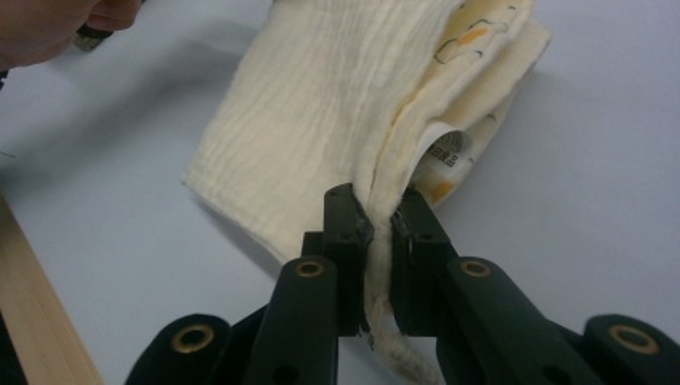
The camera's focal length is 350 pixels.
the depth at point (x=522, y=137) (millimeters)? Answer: 153mm
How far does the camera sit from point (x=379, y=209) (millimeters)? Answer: 94mm
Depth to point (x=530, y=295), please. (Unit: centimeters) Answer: 12.7cm
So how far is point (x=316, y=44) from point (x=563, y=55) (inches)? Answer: 4.6in
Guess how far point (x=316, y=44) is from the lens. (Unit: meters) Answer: 0.167m
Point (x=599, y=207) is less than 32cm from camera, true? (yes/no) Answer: Yes
